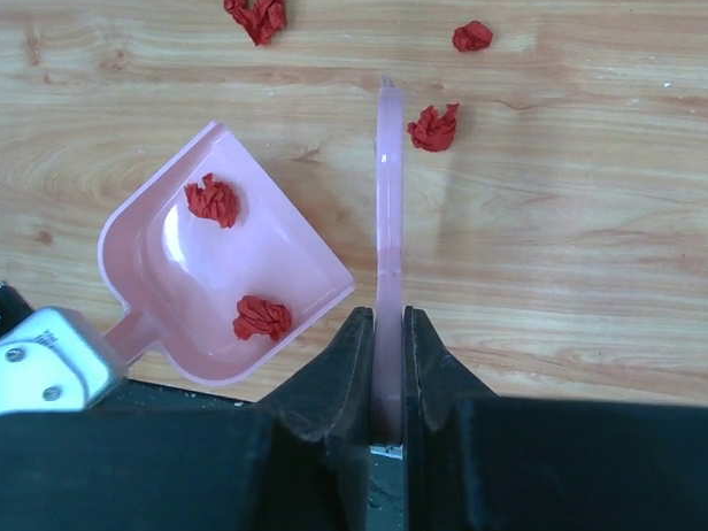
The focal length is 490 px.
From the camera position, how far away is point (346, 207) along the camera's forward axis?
1.255 ft

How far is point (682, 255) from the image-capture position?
12.53 inches

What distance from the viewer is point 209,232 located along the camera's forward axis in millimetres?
342

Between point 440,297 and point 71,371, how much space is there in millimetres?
243

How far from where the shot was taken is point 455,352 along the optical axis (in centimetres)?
36.5

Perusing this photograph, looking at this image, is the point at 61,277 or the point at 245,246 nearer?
the point at 245,246

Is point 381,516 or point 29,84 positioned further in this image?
point 29,84

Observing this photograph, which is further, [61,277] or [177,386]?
[61,277]

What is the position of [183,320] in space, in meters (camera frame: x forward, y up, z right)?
(0.348, -0.038, -0.117)

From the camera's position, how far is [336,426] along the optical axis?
68 mm

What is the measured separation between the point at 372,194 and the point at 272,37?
150 mm

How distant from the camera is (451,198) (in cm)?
36.0

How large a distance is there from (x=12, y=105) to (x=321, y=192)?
310 mm

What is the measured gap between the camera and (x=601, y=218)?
33.1 cm

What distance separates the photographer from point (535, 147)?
13.45 inches

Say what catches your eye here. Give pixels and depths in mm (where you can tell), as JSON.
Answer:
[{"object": "desk", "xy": [651, 217], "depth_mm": 323}, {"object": "paper scraps", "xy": [433, 127], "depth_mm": 341}, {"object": "pink brush", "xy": [390, 194]}]

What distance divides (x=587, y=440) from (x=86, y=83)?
510mm

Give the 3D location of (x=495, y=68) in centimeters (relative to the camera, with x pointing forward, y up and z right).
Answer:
(34.6, 14.2, 10.2)
